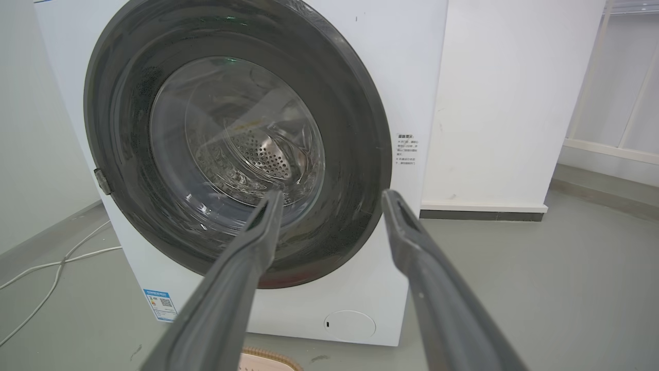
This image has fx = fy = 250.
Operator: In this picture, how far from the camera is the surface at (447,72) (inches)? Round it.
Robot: 34
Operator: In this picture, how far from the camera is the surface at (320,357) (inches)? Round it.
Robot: 24
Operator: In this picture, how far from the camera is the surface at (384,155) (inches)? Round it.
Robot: 14
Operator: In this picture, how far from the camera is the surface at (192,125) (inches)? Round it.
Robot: 18
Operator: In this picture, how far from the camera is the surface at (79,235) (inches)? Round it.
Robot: 45
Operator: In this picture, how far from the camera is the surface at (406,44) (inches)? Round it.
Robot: 13
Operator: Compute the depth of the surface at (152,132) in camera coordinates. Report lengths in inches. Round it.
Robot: 17
